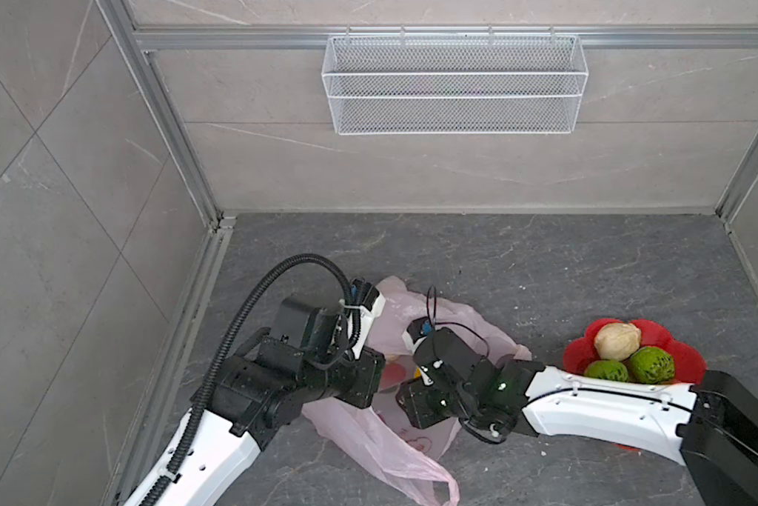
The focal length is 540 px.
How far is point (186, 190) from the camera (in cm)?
117.1
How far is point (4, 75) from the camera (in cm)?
67.5
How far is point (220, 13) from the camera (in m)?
0.918
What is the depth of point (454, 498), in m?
0.652
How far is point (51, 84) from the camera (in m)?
0.786
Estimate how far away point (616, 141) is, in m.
1.123
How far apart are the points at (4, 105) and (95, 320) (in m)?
0.341
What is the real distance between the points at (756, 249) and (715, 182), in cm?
17.3
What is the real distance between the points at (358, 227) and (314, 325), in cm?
66.4
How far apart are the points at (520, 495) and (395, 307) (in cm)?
35.5
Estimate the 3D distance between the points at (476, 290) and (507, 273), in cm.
8.3
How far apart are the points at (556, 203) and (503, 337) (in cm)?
52.7
